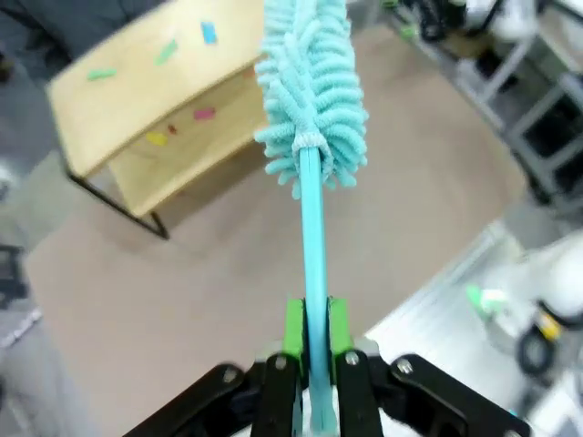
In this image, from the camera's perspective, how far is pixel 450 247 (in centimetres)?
67.4

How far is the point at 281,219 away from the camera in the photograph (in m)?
0.682

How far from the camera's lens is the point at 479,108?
6.064 feet

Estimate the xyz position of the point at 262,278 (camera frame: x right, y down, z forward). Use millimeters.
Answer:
(-64, 107, 652)

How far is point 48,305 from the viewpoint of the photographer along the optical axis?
0.620 m

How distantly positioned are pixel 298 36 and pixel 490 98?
2258 mm

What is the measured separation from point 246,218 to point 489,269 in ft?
2.100

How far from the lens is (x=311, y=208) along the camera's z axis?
147mm

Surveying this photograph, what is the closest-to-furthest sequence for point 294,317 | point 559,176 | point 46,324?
1. point 294,317
2. point 46,324
3. point 559,176

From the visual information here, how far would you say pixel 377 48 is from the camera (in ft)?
2.629

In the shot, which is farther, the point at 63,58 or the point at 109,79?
the point at 63,58

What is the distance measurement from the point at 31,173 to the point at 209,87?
2120 millimetres

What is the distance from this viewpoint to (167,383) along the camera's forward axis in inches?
23.33

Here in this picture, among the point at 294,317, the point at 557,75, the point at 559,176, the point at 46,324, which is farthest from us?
the point at 557,75

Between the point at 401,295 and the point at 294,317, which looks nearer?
the point at 294,317

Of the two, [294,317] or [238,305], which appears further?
[238,305]

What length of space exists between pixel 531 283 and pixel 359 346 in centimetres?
70.5

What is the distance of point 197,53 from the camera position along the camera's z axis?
378mm

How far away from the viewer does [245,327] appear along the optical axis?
628 millimetres

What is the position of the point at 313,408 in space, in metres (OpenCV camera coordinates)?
(0.008, 0.075, 0.120)

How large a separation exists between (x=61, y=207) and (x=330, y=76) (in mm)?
2043

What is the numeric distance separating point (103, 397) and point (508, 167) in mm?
1129

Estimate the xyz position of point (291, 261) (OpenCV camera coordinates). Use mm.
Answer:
(-8, 75, 662)
